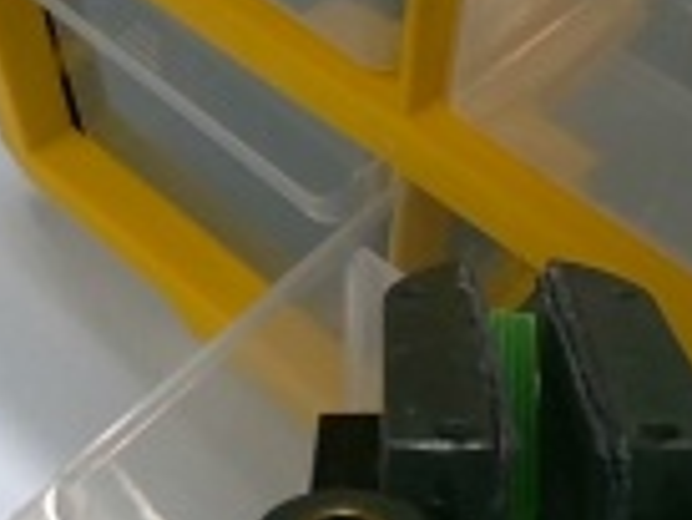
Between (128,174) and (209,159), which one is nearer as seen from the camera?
(209,159)

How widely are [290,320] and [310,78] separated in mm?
43

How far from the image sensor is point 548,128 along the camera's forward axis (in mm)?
168

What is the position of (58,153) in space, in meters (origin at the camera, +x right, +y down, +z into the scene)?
(-0.077, -0.029, 0.303)

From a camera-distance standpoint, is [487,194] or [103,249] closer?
[487,194]

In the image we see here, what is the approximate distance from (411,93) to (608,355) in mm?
109

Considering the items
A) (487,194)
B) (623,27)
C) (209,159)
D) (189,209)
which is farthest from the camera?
(189,209)

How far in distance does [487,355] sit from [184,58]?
0.153m

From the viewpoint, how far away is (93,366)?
0.961 feet

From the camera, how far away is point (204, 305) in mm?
278

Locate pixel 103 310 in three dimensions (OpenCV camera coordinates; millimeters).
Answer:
(-65, 14, 303)

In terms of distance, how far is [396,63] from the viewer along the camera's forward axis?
0.184 meters

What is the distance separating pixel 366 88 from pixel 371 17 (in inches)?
0.49

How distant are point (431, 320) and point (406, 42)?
98mm

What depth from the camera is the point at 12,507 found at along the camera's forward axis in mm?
269

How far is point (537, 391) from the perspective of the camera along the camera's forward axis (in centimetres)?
8.4

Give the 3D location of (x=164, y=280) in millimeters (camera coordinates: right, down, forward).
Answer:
(-46, 5, 286)

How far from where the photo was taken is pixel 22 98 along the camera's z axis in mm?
289

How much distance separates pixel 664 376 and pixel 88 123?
0.248 meters

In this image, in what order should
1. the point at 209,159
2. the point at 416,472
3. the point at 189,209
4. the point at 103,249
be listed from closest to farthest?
the point at 416,472 < the point at 209,159 < the point at 189,209 < the point at 103,249

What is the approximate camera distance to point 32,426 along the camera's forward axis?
28.2cm

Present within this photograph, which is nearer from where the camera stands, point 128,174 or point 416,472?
point 416,472

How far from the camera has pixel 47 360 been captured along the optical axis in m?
0.293
